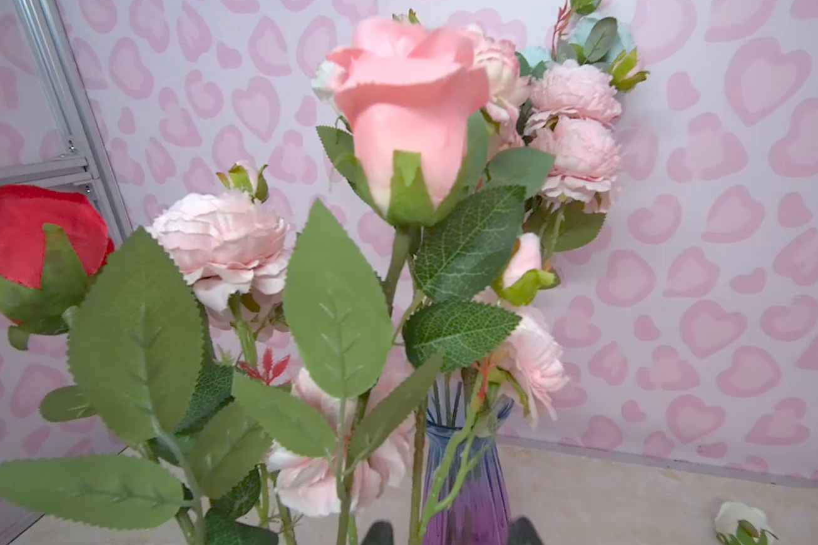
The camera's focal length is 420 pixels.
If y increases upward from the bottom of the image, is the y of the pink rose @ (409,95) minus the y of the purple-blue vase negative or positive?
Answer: positive
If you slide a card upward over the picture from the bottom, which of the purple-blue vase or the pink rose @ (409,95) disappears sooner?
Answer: the purple-blue vase
